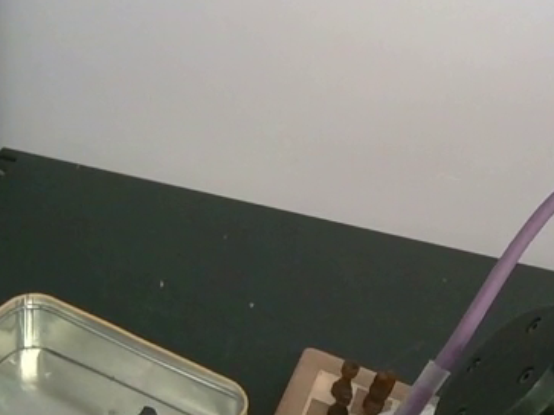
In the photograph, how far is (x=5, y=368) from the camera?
0.443 m

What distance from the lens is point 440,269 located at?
27.76 inches

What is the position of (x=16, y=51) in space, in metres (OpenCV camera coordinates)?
(-0.277, -0.167, 0.691)

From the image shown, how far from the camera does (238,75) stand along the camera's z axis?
2.266ft

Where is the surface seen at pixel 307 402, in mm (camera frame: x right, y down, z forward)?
(24, 148, 448)

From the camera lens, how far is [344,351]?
54.4 centimetres

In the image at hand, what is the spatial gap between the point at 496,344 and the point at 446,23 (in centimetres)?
53.0

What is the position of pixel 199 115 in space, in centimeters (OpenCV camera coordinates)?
(-8.7, -10.6, 71.6)

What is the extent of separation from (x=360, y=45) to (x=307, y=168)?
16.3 centimetres

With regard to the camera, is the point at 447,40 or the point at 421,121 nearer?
the point at 447,40

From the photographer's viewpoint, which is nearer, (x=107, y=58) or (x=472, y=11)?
(x=472, y=11)

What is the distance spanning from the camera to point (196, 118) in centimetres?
71.9

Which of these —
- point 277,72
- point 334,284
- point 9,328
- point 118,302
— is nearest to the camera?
point 9,328

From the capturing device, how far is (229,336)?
52.9 centimetres

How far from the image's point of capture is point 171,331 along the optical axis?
1.709 feet

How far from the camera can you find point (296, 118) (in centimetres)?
71.2

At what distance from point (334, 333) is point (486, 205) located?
319 millimetres

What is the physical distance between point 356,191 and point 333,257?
117 mm

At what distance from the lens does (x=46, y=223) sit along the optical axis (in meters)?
0.616

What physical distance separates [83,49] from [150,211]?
0.188 metres

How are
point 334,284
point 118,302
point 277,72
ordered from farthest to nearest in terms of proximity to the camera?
point 277,72
point 334,284
point 118,302

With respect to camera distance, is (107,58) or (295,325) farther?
(107,58)

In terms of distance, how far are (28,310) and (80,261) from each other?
13.8cm
